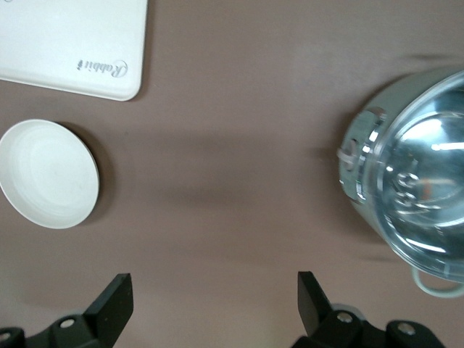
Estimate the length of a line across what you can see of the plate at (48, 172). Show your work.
Physical size ~ 19.8 cm
Opposite edges: (49, 121), (49, 227)
Size in the image = 227 - 121 = 106 px
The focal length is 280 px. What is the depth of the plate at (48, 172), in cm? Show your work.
Depth = focal length * physical size / size in the image = 280 * 19.8 / 106 = 52.3 cm
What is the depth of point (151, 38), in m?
0.424
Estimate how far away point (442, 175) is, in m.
0.372
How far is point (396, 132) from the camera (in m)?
0.302
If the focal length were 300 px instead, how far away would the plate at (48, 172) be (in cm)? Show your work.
Depth = focal length * physical size / size in the image = 300 * 19.8 / 106 = 56.0 cm
